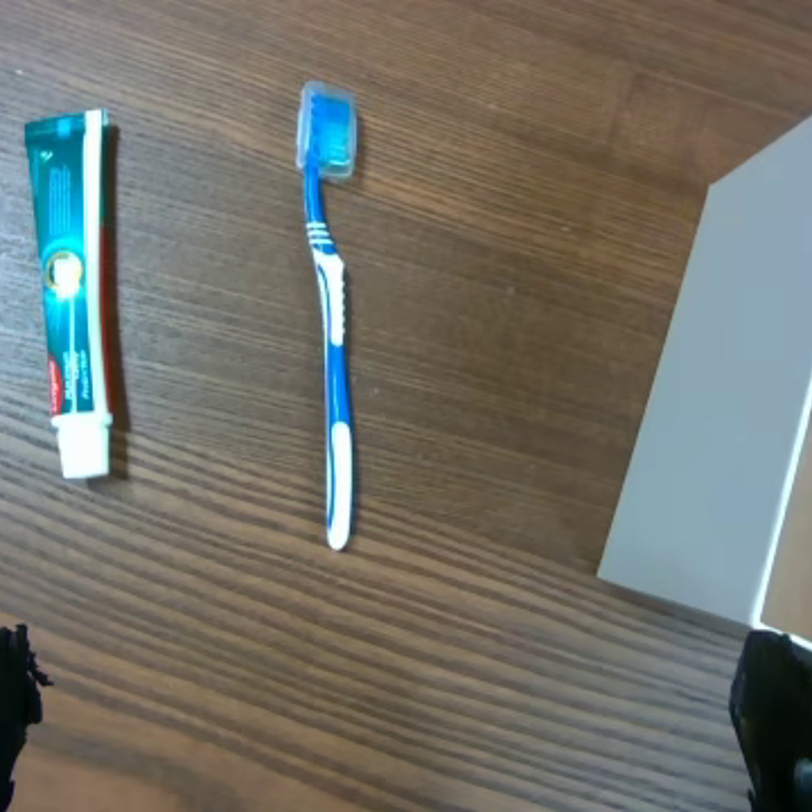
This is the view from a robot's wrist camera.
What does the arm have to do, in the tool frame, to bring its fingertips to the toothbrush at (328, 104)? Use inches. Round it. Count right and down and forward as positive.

[-1, -2, 10]

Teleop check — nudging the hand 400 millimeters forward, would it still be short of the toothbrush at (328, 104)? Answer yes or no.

no

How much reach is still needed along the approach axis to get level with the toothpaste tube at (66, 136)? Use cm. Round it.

23

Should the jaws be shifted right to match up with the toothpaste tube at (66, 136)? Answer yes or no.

no

